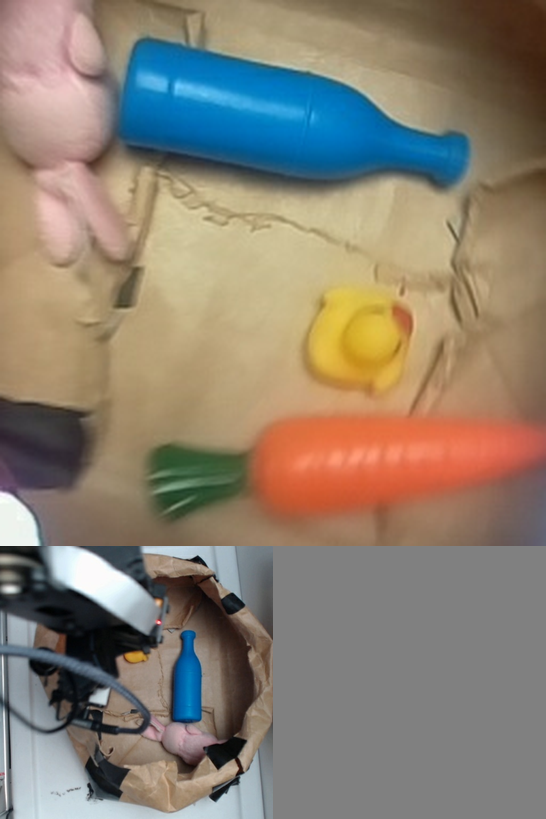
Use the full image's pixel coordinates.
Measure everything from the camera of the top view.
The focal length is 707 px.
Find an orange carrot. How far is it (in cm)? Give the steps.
Position in the image: (361, 465)
Edge pixels: (356, 416), (359, 508)
Size in pixels = sqrt((359 - 356)^2 + (508 - 416)^2) = 92 px
Real size: about 2.7 cm
Depth = focal length * real size / size in pixels = 707 * 2.7 / 92 = 20.7 cm
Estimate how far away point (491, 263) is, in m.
0.23
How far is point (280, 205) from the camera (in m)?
0.24
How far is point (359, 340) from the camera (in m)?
0.21
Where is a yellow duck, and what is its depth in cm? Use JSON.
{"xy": [361, 340], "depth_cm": 21.2}
